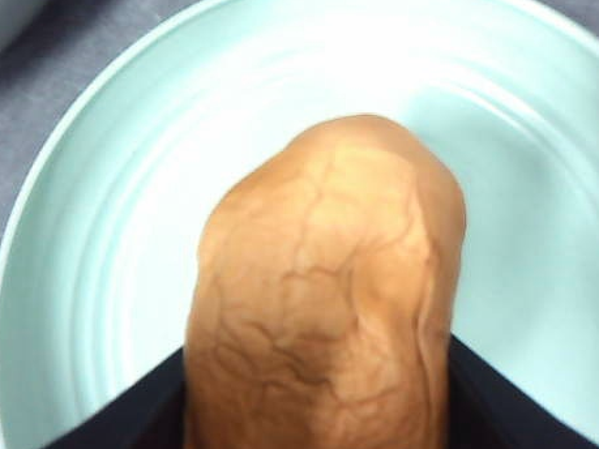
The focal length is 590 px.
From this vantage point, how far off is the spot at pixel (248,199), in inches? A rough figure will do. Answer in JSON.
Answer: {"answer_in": 4}
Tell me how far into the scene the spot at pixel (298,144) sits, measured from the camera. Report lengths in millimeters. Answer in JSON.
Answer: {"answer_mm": 107}
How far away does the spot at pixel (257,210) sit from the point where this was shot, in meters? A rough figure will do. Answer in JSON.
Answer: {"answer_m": 0.10}
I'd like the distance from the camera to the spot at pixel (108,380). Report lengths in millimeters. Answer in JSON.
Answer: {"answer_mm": 189}
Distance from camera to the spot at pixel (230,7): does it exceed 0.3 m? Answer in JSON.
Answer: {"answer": false}
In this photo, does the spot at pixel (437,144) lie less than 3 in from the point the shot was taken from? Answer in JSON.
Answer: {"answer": false}
